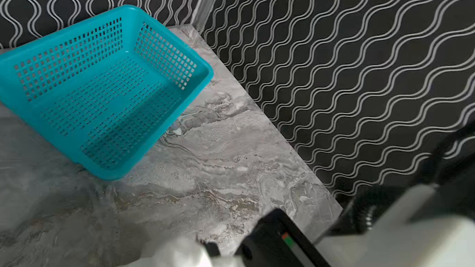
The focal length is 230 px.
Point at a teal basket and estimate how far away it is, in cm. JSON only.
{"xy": [100, 84], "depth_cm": 52.9}
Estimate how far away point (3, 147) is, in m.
0.39
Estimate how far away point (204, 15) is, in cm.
82.5
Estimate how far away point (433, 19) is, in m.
0.43
